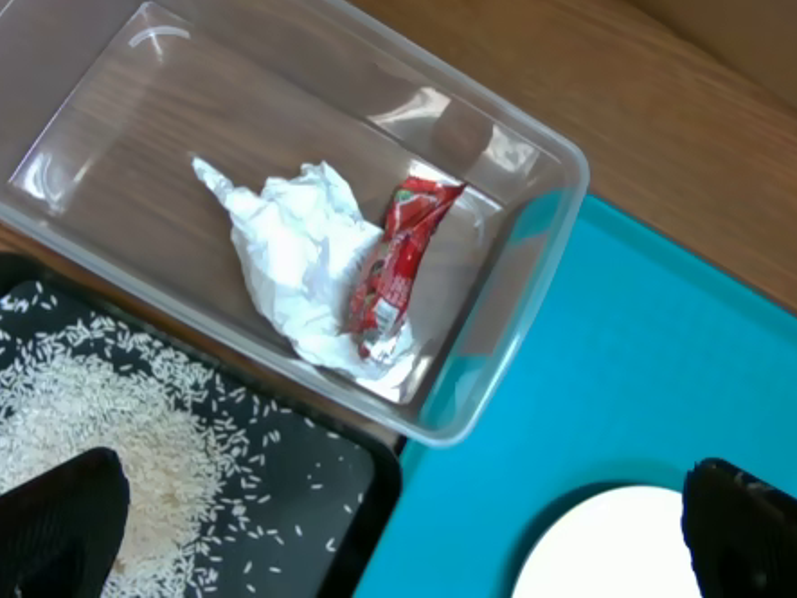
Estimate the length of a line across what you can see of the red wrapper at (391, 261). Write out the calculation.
Physical span ~ 3.1 cm
Opposite edges: (370, 252), (416, 272)
Apparent span = sqrt((416 - 370)**2 + (272 - 252)**2) = 50 px
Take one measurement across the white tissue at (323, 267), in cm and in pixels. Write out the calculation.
Physical span ~ 8.3 cm
Opposite edges: (252, 299), (375, 244)
Apparent span = sqrt((375 - 252)**2 + (299 - 244)**2) = 135 px
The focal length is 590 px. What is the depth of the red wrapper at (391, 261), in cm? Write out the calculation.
Distance = focal length * physical span / apparent span = 590 * 3.1 / 50 = 36.6 cm
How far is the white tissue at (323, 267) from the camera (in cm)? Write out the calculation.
Distance = focal length * physical span / apparent span = 590 * 8.3 / 135 = 36.3 cm
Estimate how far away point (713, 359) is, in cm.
43.5
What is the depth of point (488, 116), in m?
0.332
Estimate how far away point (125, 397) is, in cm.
35.0
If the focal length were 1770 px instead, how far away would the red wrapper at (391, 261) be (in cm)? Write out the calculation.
Distance = focal length * physical span / apparent span = 1770 * 3.1 / 50 = 109.7 cm
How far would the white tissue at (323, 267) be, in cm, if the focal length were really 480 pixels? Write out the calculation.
Distance = focal length * physical span / apparent span = 480 * 8.3 / 135 = 29.5 cm
